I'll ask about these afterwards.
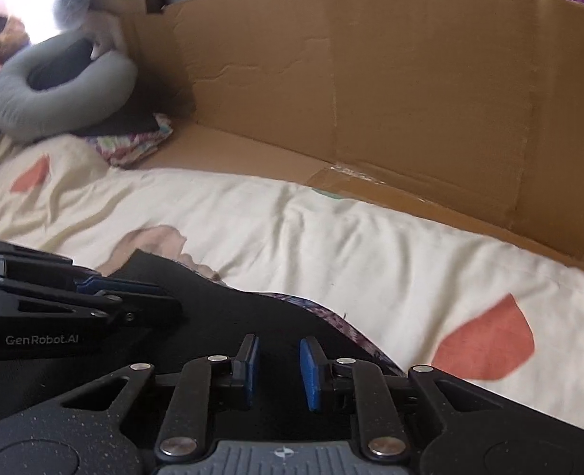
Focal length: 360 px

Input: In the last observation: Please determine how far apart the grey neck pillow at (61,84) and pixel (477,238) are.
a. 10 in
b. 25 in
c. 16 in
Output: b.
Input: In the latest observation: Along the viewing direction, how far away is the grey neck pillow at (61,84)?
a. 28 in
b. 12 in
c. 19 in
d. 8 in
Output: c.
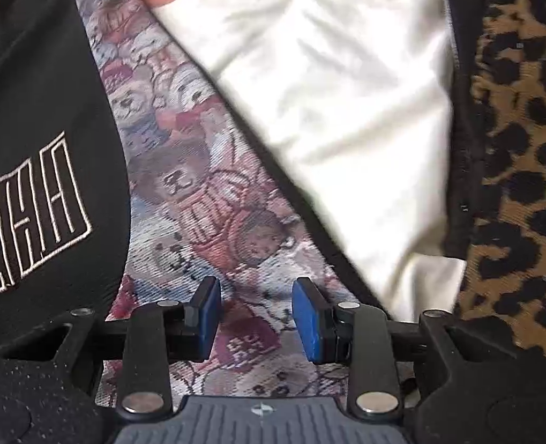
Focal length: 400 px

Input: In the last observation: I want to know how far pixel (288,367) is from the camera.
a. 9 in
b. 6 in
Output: b.
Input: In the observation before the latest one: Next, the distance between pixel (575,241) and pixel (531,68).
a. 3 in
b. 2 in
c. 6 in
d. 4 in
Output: c.
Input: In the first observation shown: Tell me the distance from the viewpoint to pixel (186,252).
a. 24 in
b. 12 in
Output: b.
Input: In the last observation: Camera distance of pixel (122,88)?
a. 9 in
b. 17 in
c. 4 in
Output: a.
